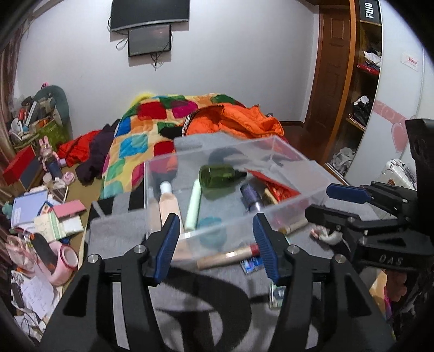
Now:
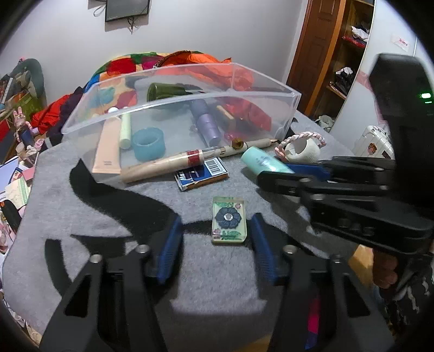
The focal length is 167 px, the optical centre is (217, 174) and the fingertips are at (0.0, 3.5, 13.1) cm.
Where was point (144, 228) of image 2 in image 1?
[223, 303]
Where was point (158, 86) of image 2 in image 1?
[211, 169]
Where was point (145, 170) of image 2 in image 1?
[219, 262]
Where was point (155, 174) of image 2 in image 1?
[225, 263]
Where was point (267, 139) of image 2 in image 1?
[305, 220]
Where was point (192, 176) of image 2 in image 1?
[253, 263]
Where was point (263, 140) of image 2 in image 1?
[303, 221]
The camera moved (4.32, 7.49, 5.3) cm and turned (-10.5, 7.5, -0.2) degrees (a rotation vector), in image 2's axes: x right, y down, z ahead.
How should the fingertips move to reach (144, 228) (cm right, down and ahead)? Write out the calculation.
Match in image 1: (223, 303)
Lens distortion: too large to triangulate
Depth ≈ 12.1 cm
Right of the camera ≈ -5.9 cm
Down from the camera ≈ 4.3 cm
Offset = (right, down, depth) - fingertips = (-5.9, 4.3, 12.1) - (0.0, 3.5, 13.1) = (-5.9, 0.8, -1.0) cm
If I closed now, would that point be between the fingertips? no
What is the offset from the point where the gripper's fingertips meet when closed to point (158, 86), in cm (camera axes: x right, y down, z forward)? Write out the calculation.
Match in image 1: (211, 169)
Lens distortion: too large to triangulate
Depth ≈ 21.1 cm
Right of the camera ≈ -8.6 cm
Down from the camera ≈ -13.0 cm
Offset = (right, down, depth) - fingertips = (-8.6, -13.0, 21.1) - (0.0, 3.5, 13.1) = (-8.6, -16.5, 8.0) cm
If I closed now, would that point be between the fingertips? no
